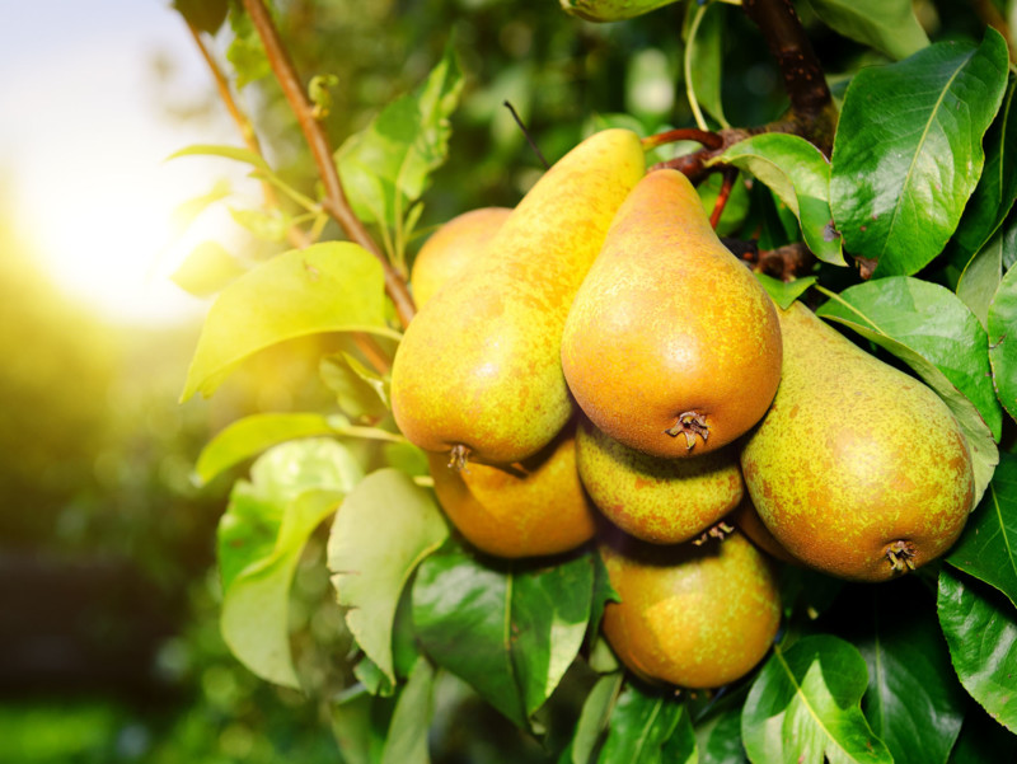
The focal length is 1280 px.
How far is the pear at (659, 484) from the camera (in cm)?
34.9
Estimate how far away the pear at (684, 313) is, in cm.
32.3
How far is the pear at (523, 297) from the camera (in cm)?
34.6
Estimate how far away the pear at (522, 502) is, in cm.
37.9
